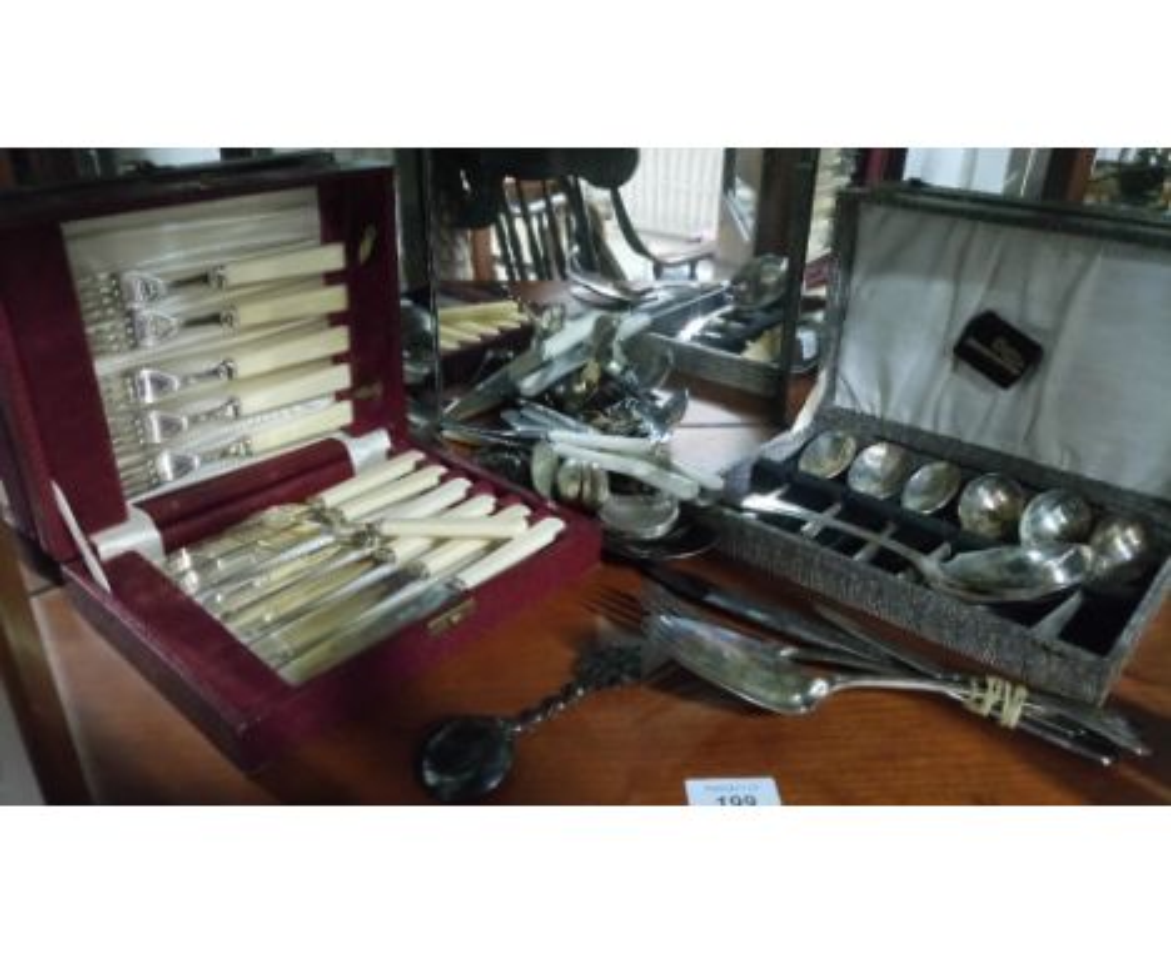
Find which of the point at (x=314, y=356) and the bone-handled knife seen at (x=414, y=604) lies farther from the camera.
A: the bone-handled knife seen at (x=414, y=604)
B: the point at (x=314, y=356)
B
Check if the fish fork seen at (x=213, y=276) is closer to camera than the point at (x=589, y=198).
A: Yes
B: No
A
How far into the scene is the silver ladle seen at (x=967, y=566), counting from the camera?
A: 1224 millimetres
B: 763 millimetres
B
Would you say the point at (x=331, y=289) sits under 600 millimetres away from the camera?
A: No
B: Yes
A
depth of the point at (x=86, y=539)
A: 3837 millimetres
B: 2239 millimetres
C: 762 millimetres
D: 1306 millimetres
C
